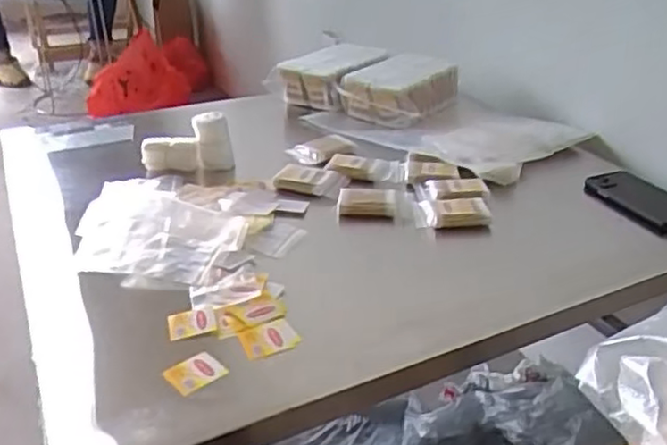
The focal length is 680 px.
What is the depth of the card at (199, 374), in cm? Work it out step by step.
Opposite edges: (171, 385), (219, 361)
Physical size ≈ 4.7 cm
Size in the image = sqrt((219 - 171)^2 + (385 - 361)^2) = 54 px
Distance from the camera = focal length * physical size / size in the image = 680 * 4.7 / 54 = 59.2 cm
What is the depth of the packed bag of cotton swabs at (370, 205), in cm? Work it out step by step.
Opposite edges: (336, 201), (413, 206)
Physical size ≈ 9.7 cm
Size in the image = sqrt((413 - 336)^2 + (206 - 201)^2) = 77 px
Distance from the camera = focal length * physical size / size in the image = 680 * 9.7 / 77 = 85.7 cm
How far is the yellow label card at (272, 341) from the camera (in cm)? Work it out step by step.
Opposite edges: (242, 348), (295, 330)
Physical size ≈ 5.2 cm
Size in the image = sqrt((295 - 242)^2 + (348 - 330)^2) = 56 px
Distance from the camera = focal length * physical size / size in the image = 680 * 5.2 / 56 = 63.1 cm
